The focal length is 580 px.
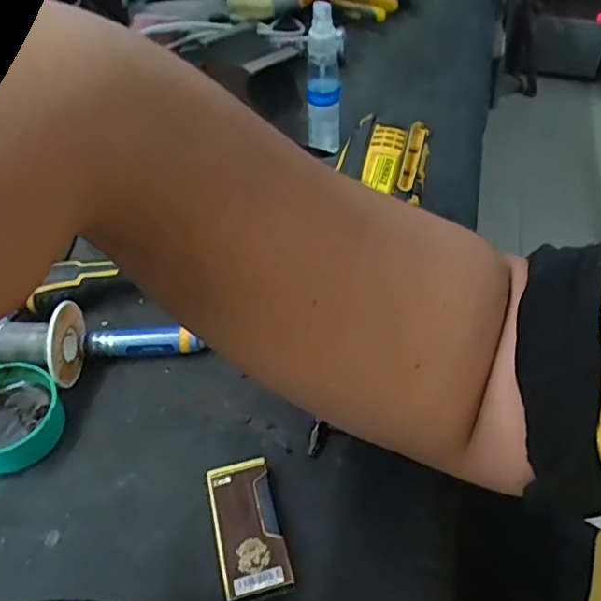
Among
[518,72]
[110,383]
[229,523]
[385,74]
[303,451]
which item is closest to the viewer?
[229,523]

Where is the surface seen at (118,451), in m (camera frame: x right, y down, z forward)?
(-0.110, 0.091, 0.352)

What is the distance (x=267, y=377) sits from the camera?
9.53 inches

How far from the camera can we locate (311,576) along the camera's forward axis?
29.9 cm

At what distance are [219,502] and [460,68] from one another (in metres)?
0.531

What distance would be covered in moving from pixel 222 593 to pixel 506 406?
0.165m

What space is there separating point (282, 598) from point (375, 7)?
703mm

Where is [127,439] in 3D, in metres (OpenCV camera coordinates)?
(-0.107, 0.086, 0.359)

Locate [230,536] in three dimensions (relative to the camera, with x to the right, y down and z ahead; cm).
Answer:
(-3.6, 12.2, 30.2)

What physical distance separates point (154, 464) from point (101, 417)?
52mm

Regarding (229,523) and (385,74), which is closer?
(229,523)

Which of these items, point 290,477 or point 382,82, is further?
point 382,82

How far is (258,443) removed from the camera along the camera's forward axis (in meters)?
0.351

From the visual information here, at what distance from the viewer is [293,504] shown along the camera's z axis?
324 mm

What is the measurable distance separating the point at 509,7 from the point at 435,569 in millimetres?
1835

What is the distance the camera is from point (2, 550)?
31.3 cm

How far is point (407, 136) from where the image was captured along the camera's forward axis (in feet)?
1.280

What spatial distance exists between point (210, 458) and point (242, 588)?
3.14 inches

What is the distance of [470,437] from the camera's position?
0.282m

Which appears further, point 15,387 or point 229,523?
point 15,387

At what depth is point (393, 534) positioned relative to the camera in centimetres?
31.5

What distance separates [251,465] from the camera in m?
0.327

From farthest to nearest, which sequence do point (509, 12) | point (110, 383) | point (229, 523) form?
point (509, 12), point (110, 383), point (229, 523)
